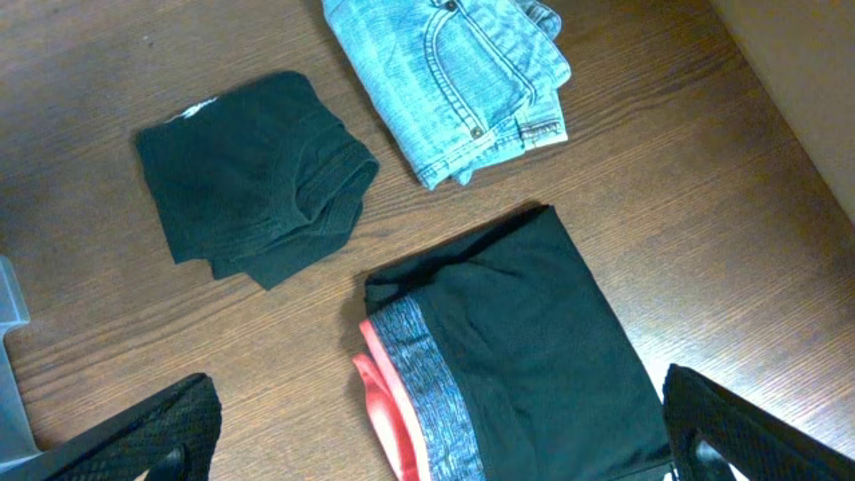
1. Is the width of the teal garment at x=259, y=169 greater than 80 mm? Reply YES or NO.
YES
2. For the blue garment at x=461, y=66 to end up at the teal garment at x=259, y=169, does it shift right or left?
left
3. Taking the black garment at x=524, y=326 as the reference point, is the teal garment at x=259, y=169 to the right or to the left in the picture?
left
